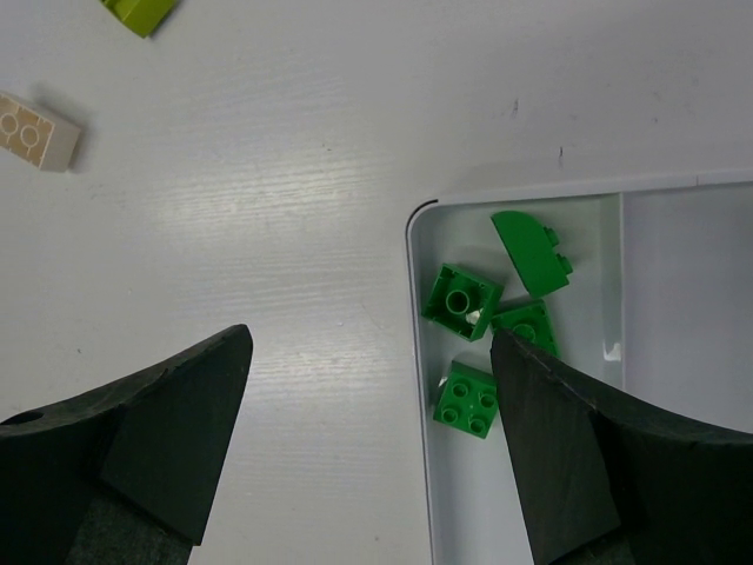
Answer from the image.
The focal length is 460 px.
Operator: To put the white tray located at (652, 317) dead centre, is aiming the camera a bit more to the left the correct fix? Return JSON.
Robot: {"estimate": "no"}
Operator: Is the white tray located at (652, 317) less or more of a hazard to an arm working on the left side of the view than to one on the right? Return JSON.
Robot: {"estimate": "less"}
